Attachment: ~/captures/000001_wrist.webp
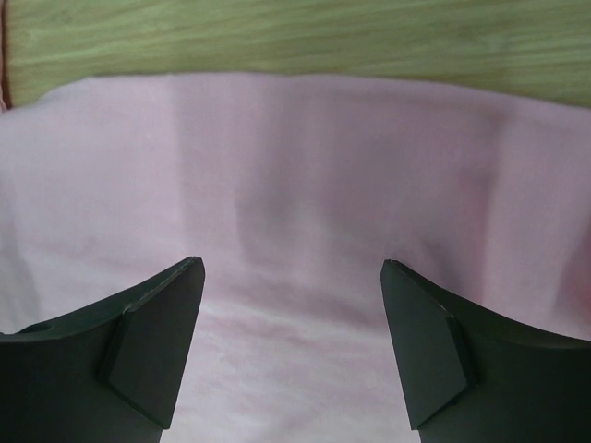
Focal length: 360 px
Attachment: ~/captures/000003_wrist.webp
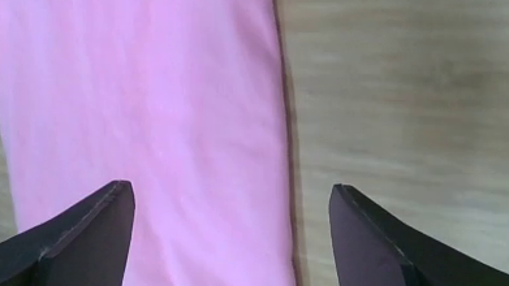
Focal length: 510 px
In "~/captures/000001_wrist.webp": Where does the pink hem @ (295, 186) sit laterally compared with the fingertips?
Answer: Right 0.1in.
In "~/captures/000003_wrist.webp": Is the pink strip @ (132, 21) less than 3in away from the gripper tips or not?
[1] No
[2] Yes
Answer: [1]
